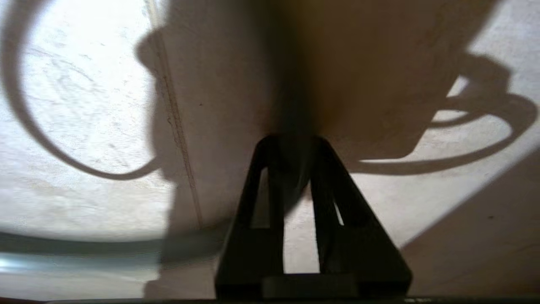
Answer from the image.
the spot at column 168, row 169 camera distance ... 0.140m
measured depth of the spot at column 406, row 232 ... 0.210m
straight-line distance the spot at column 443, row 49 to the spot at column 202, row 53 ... 0.082m
